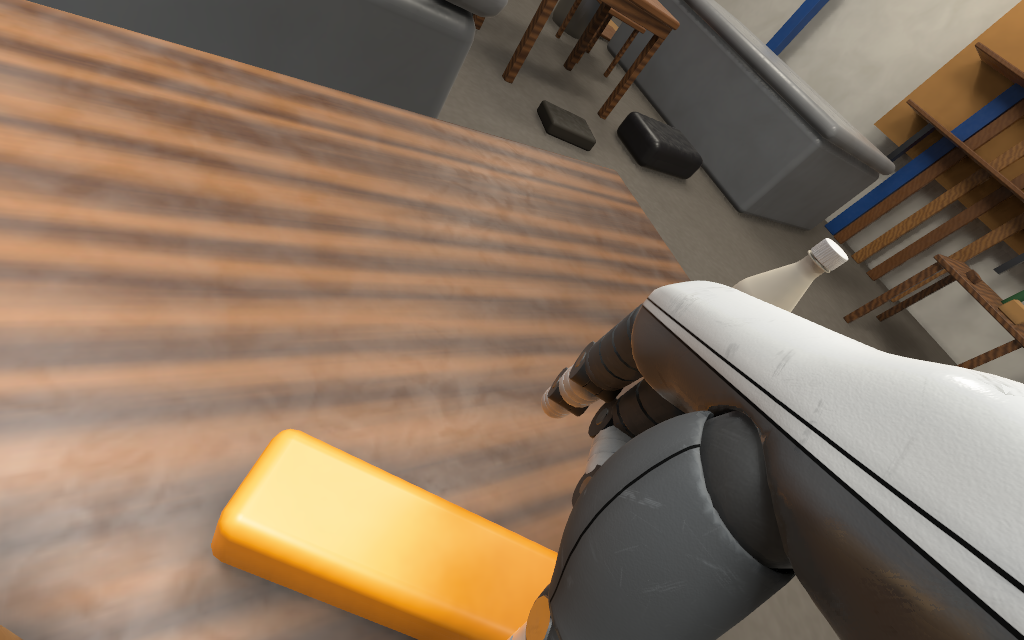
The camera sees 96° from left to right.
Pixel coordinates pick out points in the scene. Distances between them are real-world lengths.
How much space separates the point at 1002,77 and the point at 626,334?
6.711 meters

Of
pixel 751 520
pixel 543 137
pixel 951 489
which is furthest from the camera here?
pixel 543 137

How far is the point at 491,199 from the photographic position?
591 mm

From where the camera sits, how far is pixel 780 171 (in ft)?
11.957

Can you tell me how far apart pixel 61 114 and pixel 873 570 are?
1.709ft

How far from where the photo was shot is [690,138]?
13.905 ft

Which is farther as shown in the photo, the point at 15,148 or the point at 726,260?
the point at 726,260

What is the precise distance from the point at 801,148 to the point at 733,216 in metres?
0.660

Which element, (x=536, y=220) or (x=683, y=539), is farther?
(x=536, y=220)

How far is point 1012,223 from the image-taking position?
430.6 cm

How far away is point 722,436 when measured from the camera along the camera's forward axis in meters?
0.095

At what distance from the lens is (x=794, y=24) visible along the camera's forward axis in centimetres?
575.2

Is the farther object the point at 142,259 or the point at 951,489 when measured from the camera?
the point at 142,259

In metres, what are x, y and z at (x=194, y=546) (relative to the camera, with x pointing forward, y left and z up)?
(0.243, 0.167, -0.119)

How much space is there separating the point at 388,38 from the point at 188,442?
1.111m

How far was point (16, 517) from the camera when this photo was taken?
21.6 cm

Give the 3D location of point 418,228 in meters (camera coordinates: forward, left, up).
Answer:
(0.485, 0.098, 0.096)

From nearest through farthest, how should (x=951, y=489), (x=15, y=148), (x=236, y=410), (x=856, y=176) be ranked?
1. (x=951, y=489)
2. (x=236, y=410)
3. (x=15, y=148)
4. (x=856, y=176)

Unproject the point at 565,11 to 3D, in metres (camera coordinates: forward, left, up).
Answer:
(4.433, -0.515, 2.967)

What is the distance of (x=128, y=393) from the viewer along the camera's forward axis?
267 mm

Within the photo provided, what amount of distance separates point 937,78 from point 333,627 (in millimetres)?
6927

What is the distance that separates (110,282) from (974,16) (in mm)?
7377

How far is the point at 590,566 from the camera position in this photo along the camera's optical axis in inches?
4.10
